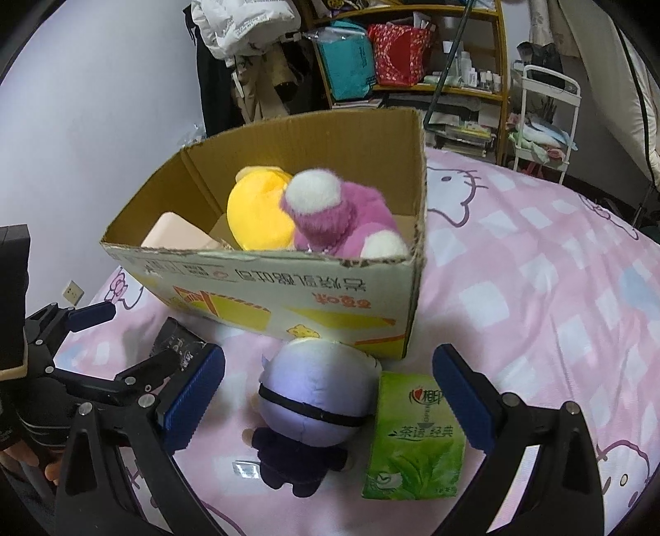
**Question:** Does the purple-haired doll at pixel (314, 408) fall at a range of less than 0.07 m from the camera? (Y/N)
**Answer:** N

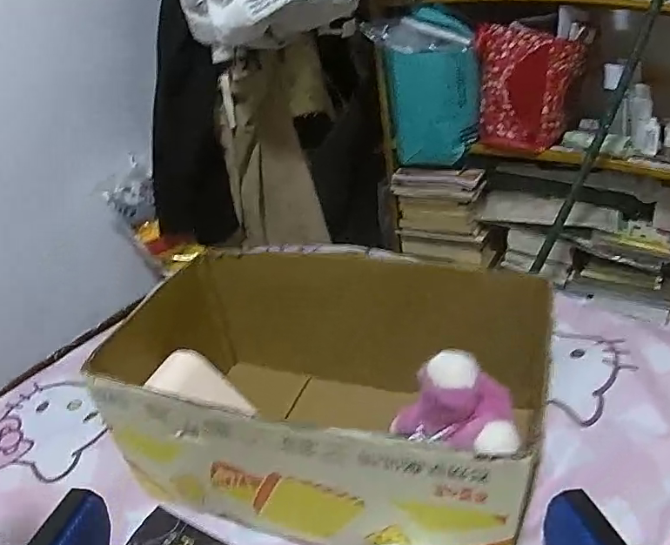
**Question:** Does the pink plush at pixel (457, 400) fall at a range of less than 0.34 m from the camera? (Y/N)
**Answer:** Y

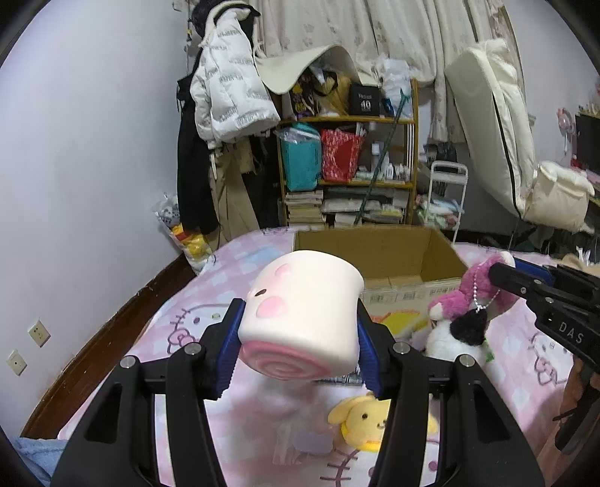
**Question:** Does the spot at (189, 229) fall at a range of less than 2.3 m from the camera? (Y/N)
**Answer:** Y

